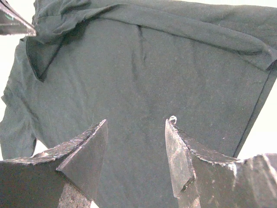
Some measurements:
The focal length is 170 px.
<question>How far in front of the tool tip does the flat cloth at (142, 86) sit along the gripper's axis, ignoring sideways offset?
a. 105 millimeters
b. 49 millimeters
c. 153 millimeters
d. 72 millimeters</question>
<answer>c.</answer>
